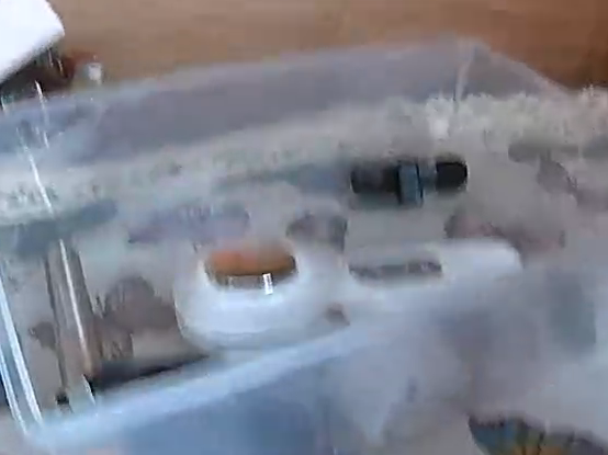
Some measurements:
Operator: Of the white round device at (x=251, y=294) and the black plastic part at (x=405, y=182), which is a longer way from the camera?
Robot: The black plastic part
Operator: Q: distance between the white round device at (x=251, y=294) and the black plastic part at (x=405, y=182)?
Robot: Around 0.134m
